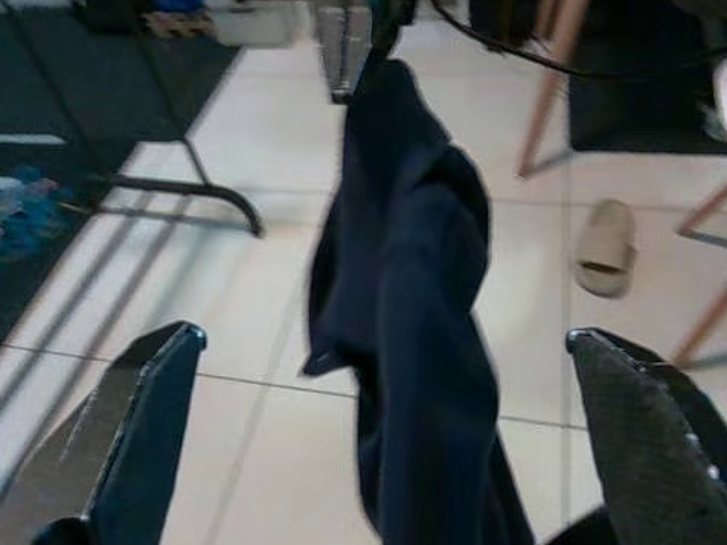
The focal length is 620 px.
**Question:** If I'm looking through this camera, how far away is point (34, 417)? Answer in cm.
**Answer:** It's roughly 121.7 cm from the lens.

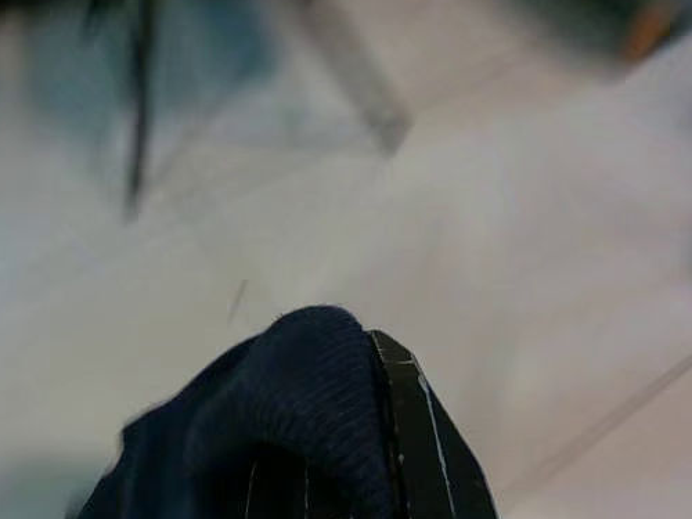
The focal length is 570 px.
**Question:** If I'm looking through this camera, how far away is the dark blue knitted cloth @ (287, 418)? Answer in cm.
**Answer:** It's roughly 7.0 cm from the lens.

